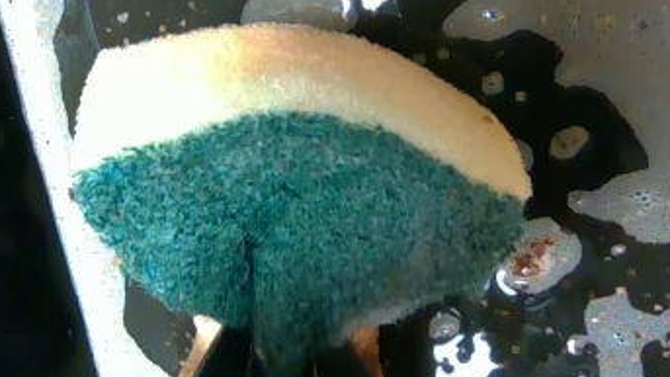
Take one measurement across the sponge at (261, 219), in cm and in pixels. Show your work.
Actual span ≈ 4.4 cm
Edges: (201, 314), (373, 45)
Apparent span = √((373 - 201)² + (314 - 45)²) = 319 px
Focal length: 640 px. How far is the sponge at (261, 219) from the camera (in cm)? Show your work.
Depth = focal length × actual span / apparent span = 640 × 4.4 / 319 = 8.8 cm
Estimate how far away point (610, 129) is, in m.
0.103
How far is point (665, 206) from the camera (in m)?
0.103
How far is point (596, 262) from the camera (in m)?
0.108
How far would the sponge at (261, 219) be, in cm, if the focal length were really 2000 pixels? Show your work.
Depth = focal length × actual span / apparent span = 2000 × 4.4 / 319 = 27.6 cm
